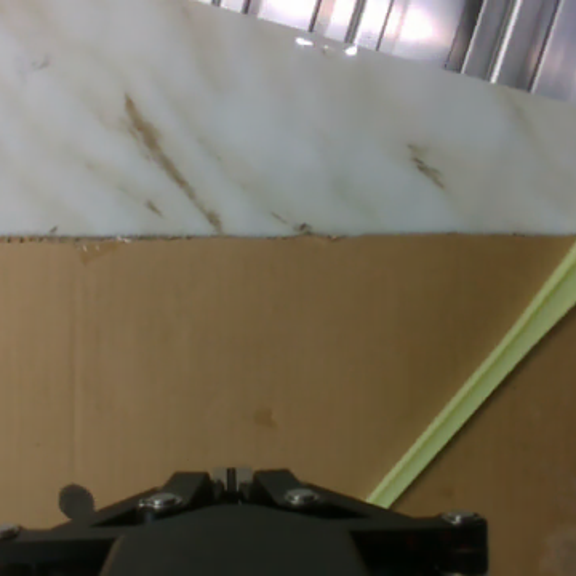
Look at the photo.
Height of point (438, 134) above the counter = 0.0 cm.
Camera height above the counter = 41.7 cm.
